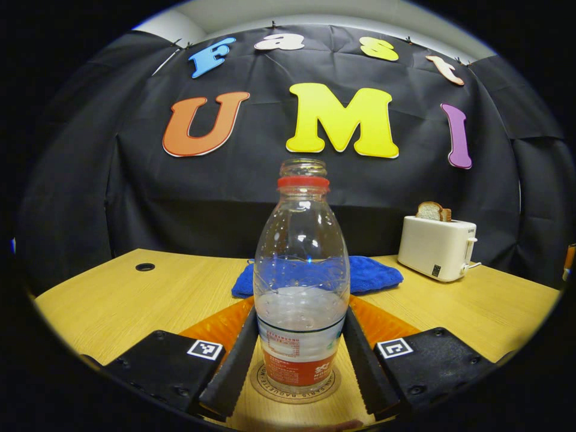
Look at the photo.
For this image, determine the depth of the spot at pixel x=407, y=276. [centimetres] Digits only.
36.7
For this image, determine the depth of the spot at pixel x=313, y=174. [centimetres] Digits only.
9.5
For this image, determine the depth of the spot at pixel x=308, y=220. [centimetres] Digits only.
9.5
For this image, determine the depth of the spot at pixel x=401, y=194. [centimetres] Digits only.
47.8
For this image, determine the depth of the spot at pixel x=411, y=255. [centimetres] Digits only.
41.0
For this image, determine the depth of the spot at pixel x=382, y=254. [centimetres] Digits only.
52.2
